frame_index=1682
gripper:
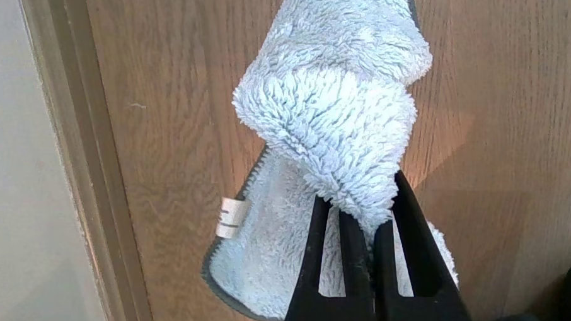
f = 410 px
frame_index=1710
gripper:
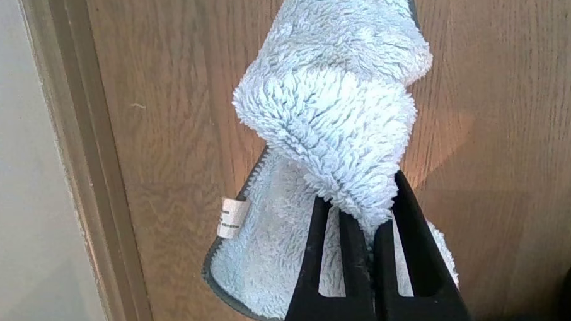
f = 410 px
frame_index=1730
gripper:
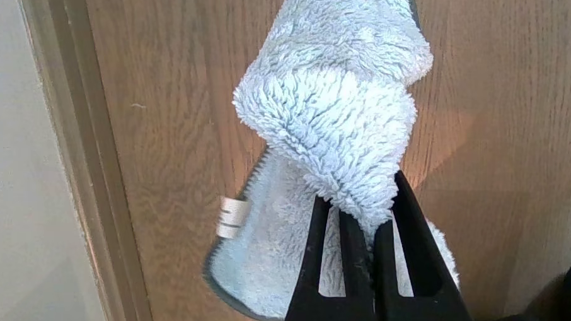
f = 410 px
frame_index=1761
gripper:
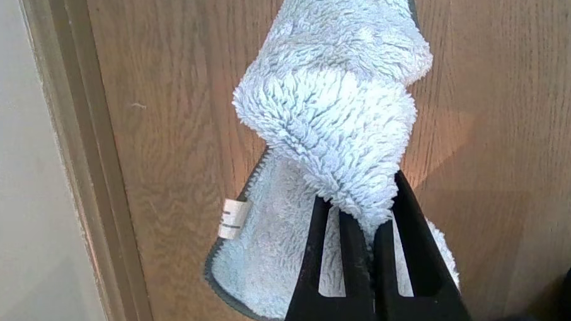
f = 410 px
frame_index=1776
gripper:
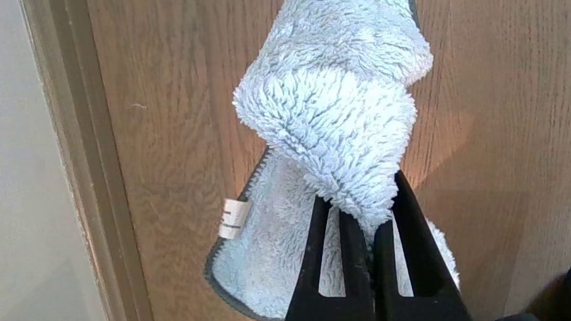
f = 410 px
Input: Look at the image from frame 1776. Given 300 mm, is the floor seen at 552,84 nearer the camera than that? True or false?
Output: False
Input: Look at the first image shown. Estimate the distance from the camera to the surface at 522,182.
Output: Around 457 mm
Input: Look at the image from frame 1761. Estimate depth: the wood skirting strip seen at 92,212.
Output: Around 468 mm
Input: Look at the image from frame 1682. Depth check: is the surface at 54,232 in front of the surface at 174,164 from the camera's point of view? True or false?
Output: True
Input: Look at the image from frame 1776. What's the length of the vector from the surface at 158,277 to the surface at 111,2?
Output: Around 337 mm
